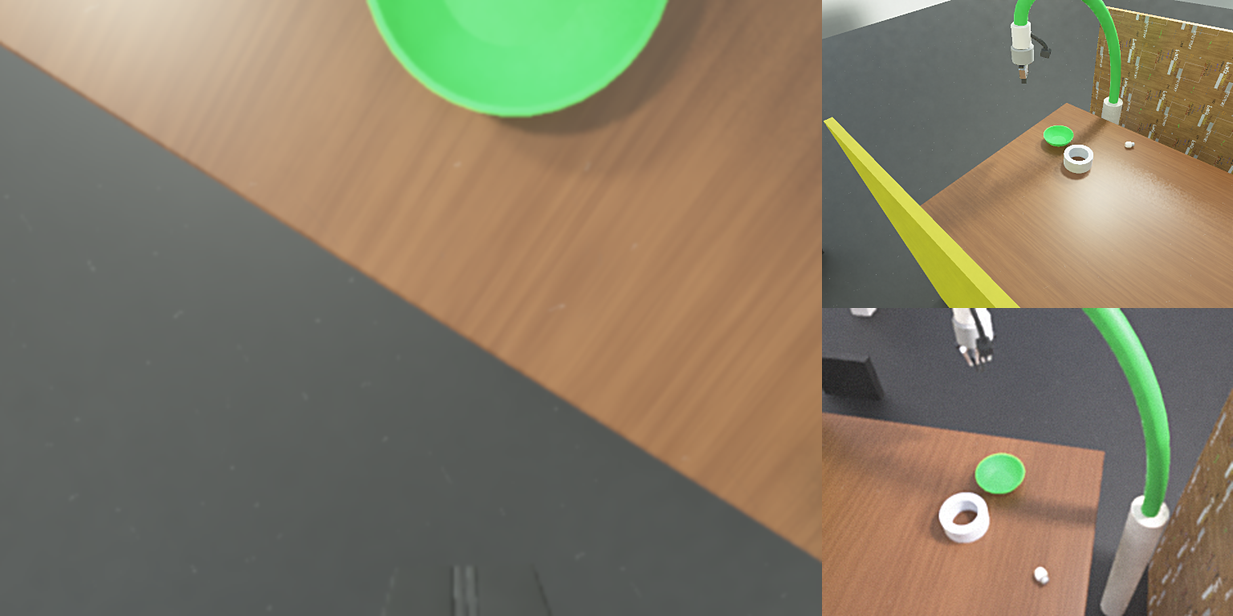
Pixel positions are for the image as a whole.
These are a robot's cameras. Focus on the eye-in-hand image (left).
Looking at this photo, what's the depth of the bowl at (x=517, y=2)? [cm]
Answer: I'd say 33.5 cm.
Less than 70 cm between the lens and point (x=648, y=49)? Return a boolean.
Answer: true
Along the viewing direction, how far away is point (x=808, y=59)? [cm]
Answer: Looks like 33.5 cm.
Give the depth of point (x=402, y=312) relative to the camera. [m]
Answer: Maybe 1.056 m.
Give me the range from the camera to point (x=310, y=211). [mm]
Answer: Its depth is about 372 mm.
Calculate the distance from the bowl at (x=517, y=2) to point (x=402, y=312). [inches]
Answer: Roughly 29.0 in.
